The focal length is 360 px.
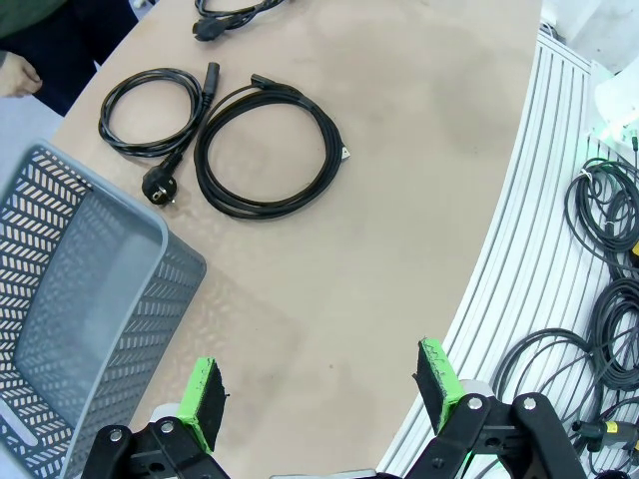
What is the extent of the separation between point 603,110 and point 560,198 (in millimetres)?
269

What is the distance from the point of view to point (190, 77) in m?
0.41

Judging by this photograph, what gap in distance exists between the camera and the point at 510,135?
40.9 cm

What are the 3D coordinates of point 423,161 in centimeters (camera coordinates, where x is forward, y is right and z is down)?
(40.0, 11.5, -11.2)

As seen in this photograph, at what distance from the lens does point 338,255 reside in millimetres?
380

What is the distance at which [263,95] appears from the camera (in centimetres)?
40.3

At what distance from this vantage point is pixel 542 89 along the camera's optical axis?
59.8 cm

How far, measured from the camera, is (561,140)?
1.899ft

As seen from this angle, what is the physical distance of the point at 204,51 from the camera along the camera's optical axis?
0.43 meters

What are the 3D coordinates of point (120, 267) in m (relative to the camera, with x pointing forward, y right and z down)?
(0.372, -0.238, 0.013)

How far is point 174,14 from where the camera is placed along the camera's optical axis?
0.44m

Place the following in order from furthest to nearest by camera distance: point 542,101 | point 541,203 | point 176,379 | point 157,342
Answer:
point 542,101
point 541,203
point 176,379
point 157,342

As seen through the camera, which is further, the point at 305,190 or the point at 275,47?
the point at 275,47

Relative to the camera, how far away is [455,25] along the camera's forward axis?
0.44m

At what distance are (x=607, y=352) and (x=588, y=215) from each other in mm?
253

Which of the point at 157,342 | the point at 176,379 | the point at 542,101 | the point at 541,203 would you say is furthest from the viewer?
the point at 542,101

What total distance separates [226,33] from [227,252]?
322 millimetres

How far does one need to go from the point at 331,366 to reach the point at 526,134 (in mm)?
551

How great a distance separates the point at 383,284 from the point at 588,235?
456 millimetres

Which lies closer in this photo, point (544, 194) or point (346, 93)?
point (346, 93)

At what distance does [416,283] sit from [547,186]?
1.287 ft

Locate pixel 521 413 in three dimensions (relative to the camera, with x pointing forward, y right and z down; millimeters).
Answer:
(86, 56, 45)

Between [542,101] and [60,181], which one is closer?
[60,181]
